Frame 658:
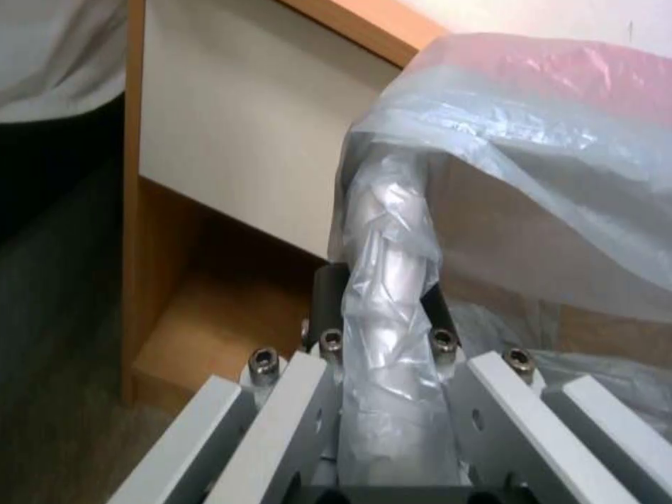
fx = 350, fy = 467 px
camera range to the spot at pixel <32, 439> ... 39 centimetres
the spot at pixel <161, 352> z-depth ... 45 centimetres
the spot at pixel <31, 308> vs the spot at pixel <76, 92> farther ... The spot at pixel <31, 308>
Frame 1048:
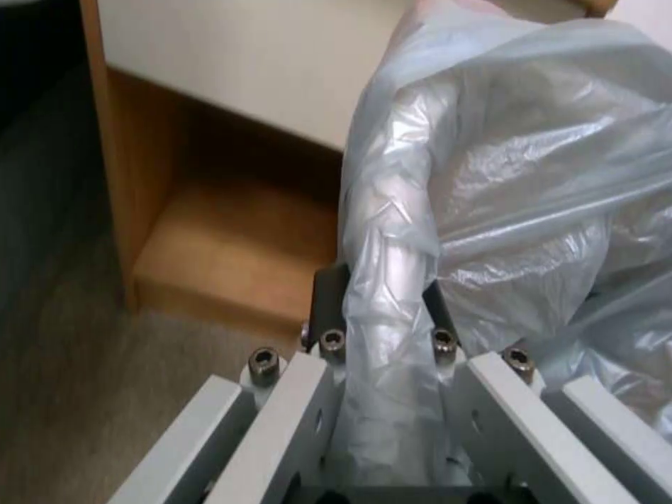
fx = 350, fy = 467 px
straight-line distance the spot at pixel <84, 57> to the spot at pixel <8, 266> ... 21 centimetres
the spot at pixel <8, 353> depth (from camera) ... 40 centimetres
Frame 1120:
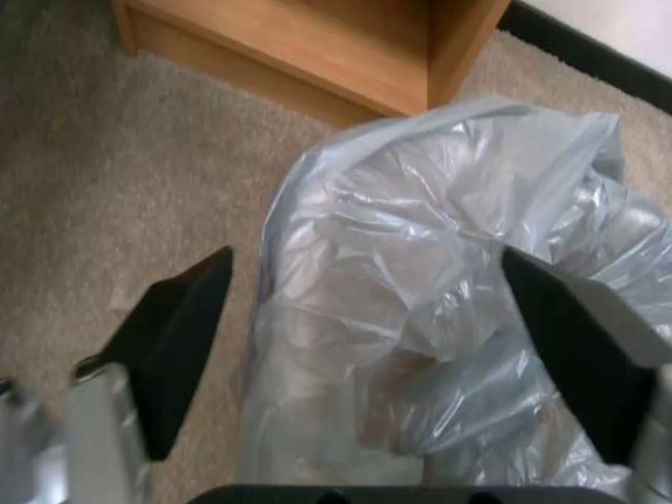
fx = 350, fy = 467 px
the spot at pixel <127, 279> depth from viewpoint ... 35 centimetres
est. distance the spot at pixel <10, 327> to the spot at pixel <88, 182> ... 13 centimetres
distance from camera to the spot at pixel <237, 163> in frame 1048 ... 60 centimetres
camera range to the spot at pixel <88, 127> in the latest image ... 38 centimetres
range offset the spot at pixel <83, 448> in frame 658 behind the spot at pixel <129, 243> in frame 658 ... 6 centimetres
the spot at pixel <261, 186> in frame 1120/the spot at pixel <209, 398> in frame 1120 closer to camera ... The spot at pixel <209, 398> in frame 1120
